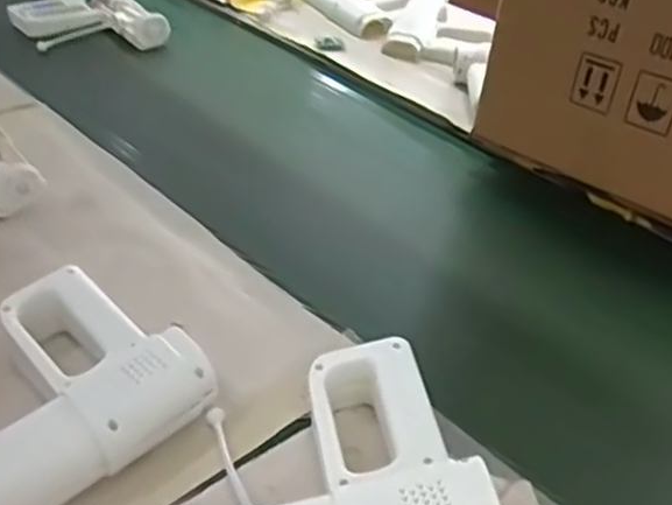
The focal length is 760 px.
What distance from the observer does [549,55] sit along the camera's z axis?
2.822 feet

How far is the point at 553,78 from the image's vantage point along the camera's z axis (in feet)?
2.819

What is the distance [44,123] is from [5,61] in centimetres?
48.7

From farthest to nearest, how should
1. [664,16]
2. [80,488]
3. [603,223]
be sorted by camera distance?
1. [603,223]
2. [664,16]
3. [80,488]

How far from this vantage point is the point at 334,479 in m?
0.494

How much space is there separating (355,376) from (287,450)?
0.258 ft

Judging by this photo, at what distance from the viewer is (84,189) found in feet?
2.821

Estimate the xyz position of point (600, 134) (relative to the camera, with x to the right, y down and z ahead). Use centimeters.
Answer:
(28.1, -12.2, 83.3)

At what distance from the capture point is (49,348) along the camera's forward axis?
26.40 inches

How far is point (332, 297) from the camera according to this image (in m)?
1.288

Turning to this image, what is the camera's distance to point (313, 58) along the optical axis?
1287 millimetres

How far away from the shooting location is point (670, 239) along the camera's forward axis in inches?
34.50

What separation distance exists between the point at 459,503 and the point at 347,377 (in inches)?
5.89

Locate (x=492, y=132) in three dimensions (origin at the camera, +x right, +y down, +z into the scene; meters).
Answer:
(0.189, -0.142, 0.946)

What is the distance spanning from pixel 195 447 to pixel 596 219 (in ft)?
1.953

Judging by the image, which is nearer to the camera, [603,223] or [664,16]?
[664,16]

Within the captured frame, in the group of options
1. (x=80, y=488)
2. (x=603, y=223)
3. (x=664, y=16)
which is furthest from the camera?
(x=603, y=223)

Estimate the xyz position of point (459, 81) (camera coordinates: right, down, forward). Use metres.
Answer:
(0.182, -0.249, 1.162)

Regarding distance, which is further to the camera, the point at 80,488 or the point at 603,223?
the point at 603,223

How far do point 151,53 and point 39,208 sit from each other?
2.078 feet

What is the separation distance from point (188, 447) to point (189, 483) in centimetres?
3.1

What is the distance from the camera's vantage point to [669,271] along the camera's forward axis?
0.889m
